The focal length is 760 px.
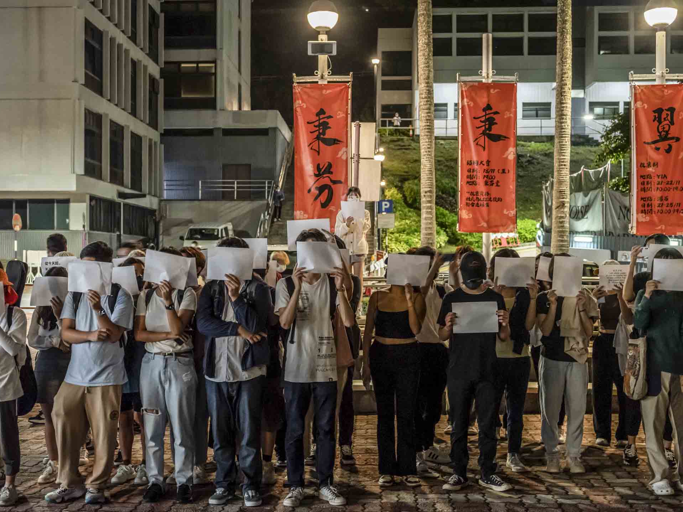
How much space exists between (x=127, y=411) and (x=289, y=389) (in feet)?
6.18

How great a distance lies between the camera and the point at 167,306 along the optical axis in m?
6.62

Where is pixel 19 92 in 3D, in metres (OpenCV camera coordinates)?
(-13.38, -6.77, 31.88)

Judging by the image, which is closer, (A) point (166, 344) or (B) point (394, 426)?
(A) point (166, 344)

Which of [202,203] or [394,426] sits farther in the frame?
[202,203]

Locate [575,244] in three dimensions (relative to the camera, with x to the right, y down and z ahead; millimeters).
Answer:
(8092, -399, 26314)

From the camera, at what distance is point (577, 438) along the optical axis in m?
7.58

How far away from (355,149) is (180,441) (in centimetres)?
805

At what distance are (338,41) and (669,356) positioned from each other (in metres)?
50.5

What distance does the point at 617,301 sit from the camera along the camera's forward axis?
27.2ft

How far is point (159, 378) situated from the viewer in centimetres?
667

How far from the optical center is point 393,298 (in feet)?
23.3

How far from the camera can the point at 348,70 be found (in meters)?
55.7

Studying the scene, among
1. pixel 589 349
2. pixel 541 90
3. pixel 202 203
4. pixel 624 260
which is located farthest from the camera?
pixel 541 90

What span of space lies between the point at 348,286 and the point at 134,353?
2.27 m

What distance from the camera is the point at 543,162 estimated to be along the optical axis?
4549 cm

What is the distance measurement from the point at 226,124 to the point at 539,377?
37.8 metres

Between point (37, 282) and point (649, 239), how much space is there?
20.6ft

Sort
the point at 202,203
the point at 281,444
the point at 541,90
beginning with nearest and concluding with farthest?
the point at 281,444
the point at 202,203
the point at 541,90

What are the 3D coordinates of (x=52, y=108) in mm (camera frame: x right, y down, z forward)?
(-11965, -6127, 31829)

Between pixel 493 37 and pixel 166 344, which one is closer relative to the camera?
pixel 166 344

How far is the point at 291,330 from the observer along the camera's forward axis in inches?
264

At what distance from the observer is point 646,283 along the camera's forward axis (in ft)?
22.9
